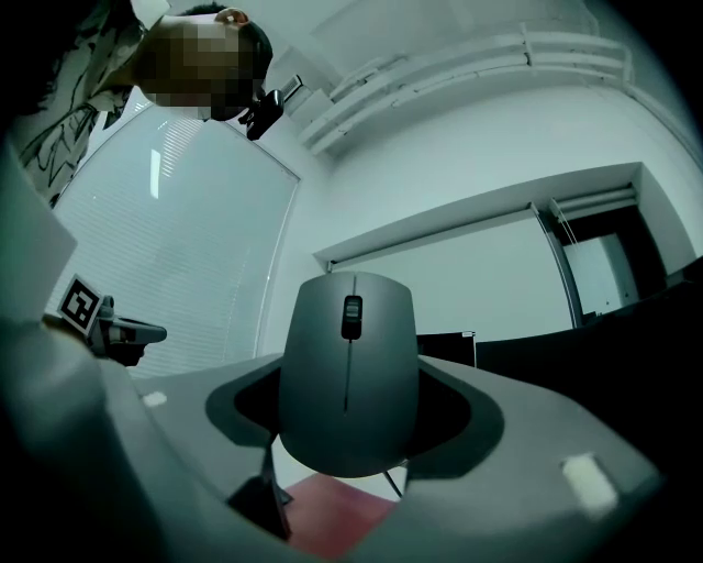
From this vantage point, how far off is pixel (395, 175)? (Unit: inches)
Maybe 36.3 in.
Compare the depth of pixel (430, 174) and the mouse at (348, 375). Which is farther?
Pixel (430, 174) is more distant.
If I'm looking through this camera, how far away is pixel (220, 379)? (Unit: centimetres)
I'd estimate 5.6 cm.
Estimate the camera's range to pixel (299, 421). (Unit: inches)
2.5 in, roughly.
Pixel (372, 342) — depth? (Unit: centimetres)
8.3 cm or so.
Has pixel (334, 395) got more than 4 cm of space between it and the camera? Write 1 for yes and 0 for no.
1
